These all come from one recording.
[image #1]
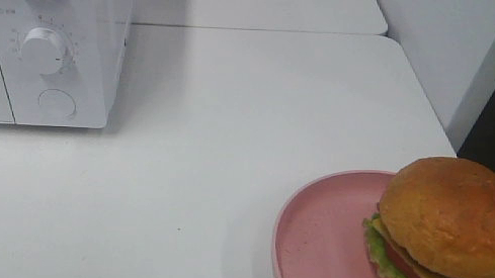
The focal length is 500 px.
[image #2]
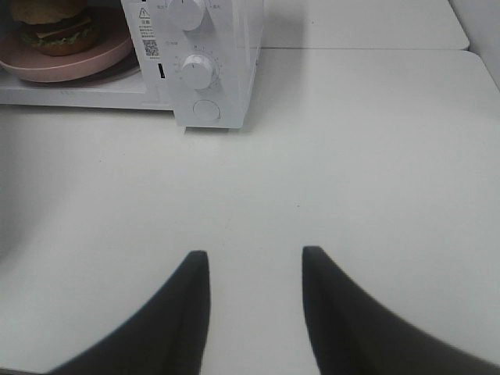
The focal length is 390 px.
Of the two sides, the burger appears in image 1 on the right.
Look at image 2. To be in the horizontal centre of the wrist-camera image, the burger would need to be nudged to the right.
